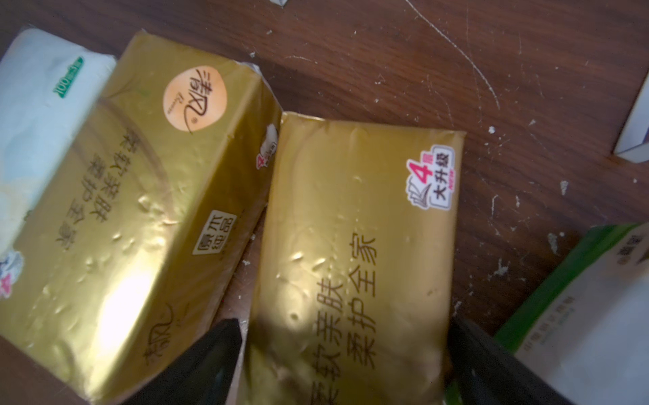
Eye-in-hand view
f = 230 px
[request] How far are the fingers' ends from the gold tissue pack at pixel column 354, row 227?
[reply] approximately 1.7 inches
